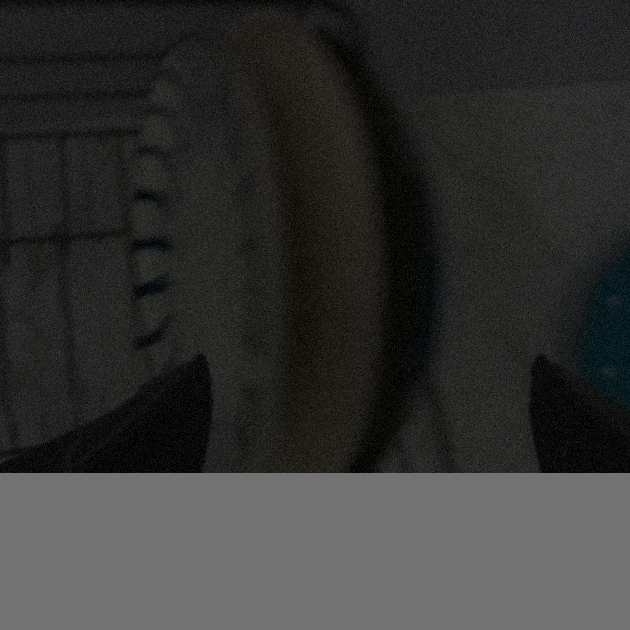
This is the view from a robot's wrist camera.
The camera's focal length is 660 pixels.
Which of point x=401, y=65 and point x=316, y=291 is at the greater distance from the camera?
point x=401, y=65
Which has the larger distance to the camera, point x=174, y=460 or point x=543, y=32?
point x=543, y=32
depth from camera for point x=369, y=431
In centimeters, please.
21.2
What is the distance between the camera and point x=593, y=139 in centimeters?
47.3
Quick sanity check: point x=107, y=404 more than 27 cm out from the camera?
Yes
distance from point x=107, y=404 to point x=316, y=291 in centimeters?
21.2
